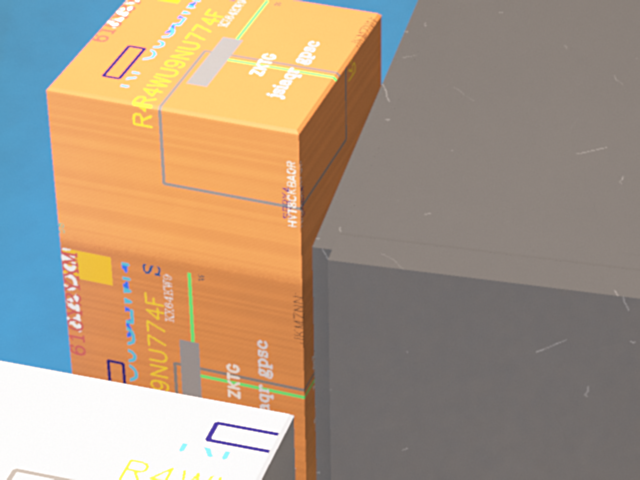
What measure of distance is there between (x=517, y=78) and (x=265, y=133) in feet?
0.574

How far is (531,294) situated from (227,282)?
10.20 inches

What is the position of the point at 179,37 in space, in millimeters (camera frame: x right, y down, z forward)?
(-38, -54, 631)

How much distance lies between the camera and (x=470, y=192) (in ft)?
1.294

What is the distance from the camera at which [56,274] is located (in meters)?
2.426

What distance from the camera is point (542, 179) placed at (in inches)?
15.65

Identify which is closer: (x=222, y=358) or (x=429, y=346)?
(x=429, y=346)

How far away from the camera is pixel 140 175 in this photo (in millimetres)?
615

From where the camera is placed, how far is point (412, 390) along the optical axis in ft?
1.274

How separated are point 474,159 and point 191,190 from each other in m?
0.217

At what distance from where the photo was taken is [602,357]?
0.375 metres

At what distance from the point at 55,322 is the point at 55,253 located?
0.124 meters

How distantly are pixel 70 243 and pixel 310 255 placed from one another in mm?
67

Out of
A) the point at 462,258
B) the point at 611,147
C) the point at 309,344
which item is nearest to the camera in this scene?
the point at 462,258

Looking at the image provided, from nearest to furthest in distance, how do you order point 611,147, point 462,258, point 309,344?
point 462,258
point 611,147
point 309,344

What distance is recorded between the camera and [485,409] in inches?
15.23

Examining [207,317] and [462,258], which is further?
[207,317]

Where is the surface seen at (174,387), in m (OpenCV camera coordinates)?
(-0.040, 0.041, 0.652)

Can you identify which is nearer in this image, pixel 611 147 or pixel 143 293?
pixel 611 147

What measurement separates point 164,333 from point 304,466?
54 millimetres

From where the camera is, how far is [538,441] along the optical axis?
0.388 m

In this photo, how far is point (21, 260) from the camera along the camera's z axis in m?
2.448

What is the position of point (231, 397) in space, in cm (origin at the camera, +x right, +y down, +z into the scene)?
(-2.4, 4.3, 64.6)
